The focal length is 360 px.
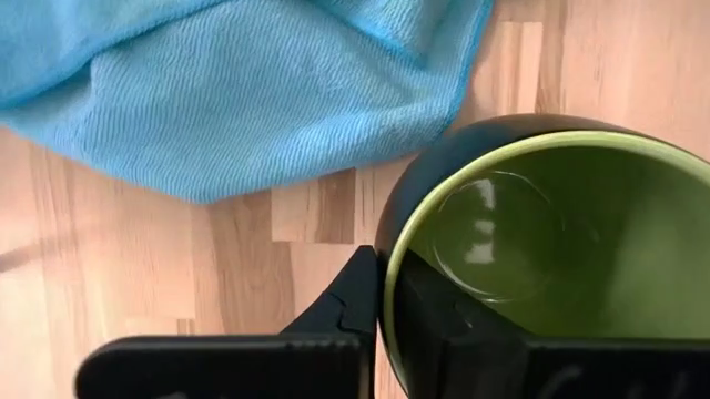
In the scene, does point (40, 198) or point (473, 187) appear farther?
point (40, 198)

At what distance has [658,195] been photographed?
9.9cm

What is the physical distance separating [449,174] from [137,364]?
0.218 ft

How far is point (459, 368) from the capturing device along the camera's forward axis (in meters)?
0.05

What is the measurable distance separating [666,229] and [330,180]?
0.13 m

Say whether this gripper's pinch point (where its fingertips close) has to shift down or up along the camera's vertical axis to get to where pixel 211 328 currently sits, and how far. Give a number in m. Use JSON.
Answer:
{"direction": "down", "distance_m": 0.052}

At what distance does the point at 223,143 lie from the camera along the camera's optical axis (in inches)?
6.56

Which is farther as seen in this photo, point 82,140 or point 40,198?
point 40,198

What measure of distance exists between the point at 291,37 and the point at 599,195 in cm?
13.6

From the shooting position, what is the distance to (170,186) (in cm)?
16.5

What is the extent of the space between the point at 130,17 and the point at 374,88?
10.7cm

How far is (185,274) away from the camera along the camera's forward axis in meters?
0.20

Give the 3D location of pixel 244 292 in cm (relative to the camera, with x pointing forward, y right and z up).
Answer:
(19.8, -6.2, -4.9)

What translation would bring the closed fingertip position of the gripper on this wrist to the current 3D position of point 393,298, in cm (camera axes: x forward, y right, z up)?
(-2.3, -0.1, -0.4)

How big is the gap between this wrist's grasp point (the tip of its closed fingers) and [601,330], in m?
0.08

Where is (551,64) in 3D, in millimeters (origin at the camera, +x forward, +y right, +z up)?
(171, 93, 66)

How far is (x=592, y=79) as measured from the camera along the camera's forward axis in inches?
6.75

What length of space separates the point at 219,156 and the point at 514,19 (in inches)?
6.04

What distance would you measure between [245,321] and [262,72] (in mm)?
133

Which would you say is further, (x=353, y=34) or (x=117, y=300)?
(x=117, y=300)

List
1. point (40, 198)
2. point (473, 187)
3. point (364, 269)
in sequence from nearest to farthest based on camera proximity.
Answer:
point (364, 269)
point (473, 187)
point (40, 198)

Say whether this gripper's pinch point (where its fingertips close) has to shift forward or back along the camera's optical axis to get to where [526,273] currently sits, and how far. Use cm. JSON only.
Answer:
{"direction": "forward", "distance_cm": 4.0}

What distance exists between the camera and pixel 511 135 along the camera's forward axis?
8.2 centimetres

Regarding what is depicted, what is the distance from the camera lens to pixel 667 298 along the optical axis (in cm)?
10.5

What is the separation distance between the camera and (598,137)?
2.87 inches

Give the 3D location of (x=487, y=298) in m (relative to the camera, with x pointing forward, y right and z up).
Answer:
(0.150, 0.054, -0.040)

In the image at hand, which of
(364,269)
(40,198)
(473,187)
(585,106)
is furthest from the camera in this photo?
(40,198)
